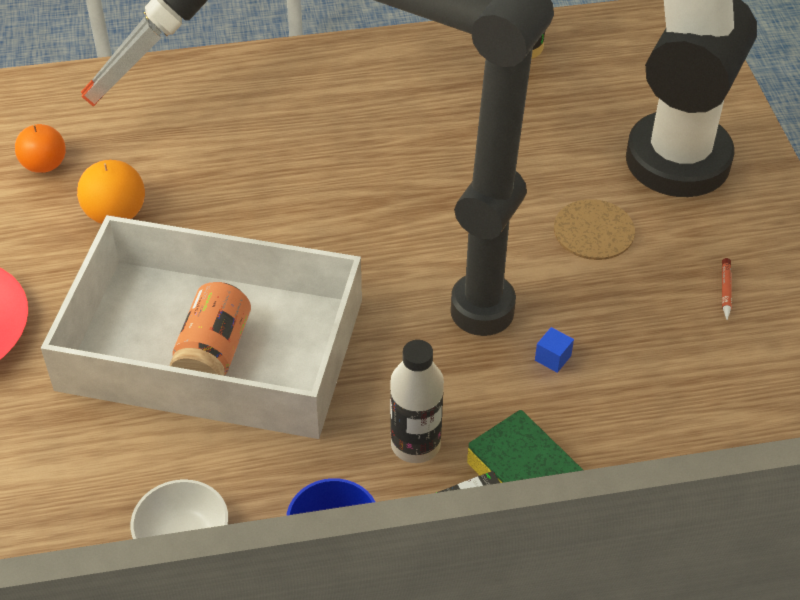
Euclidean the jar seen at (212, 329)–the spot at pixel (454, 411) - 0.28 meters.
the spot at pixel (458, 244) depth (from camera) - 1.65 meters.
the jar seen at (212, 329) camera depth - 1.48 meters.
